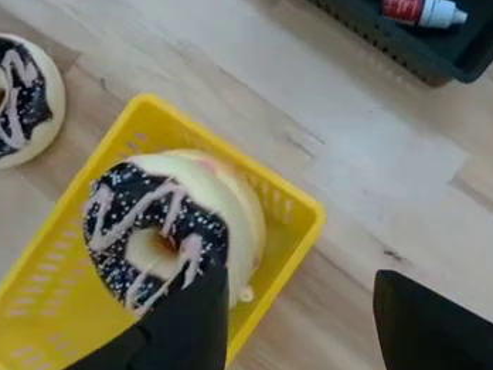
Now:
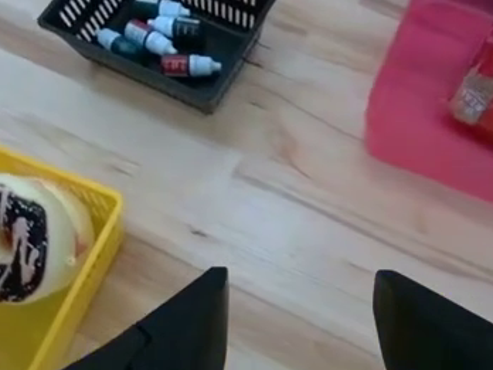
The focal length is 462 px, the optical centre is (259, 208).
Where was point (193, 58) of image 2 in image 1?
[430, 1]
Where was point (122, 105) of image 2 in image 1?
[311, 51]
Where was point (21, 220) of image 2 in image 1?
[196, 238]
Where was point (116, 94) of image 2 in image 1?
[305, 32]
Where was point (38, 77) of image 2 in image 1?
out of view
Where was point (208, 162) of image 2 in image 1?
[420, 156]
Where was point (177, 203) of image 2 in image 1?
[369, 206]
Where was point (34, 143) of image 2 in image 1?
[190, 86]
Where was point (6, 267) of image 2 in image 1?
[161, 284]
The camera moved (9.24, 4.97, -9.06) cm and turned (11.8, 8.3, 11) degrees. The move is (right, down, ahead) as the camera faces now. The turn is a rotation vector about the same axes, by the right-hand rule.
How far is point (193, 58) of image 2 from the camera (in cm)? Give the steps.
Match in image 1: (430, 1)
Lens distortion: small
With the camera's turn undone = (430, 1) rotated by (-11.8, -8.3, -11) degrees = (319, 92)
Disparity in x = 319 - 193 = 126 px
Pixels from centre = 319 - 259 = 60 px
Depth = (focal length * move right - pixels from centre * move ahead) / disparity = (462 * 9.24 - 60 * (-9.06)) / 126 = (4268.88 - (-543.6)) / 126 = 4812.48 / 126 = 38.2 cm
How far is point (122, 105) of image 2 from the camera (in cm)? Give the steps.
Match in image 1: (311, 51)
Lens distortion: small
With the camera's turn undone = (311, 51) rotated by (-11.8, -8.3, -11) degrees = (223, 151)
Disparity in x = 223 - 122 = 101 px
Pixels from centre = 223 - 259 = -36 px
Depth = (focal length * move right - pixels from centre * move ahead) / disparity = (462 * 9.24 - (-36) * (-9.06)) / 101 = (4268.88 - 326.16) / 101 = 3942.72 / 101 = 39.0 cm
